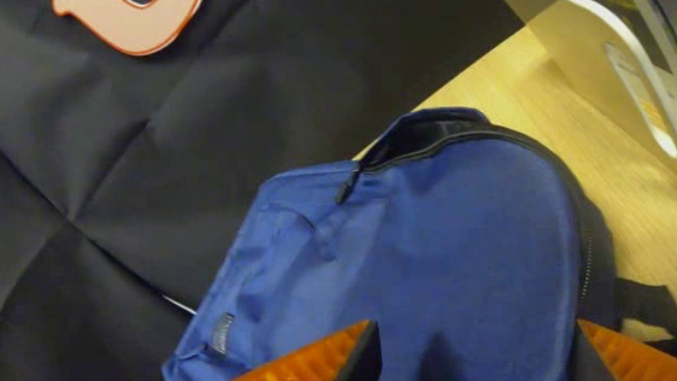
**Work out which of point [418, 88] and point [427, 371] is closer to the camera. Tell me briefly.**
From the camera's viewpoint, the closer of point [418, 88] and point [427, 371] is point [427, 371].

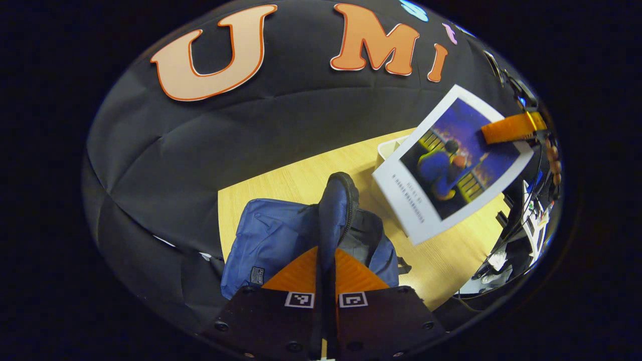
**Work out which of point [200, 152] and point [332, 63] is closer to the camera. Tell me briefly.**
From the camera's viewpoint, the closer of point [200, 152] and point [332, 63] is point [332, 63].

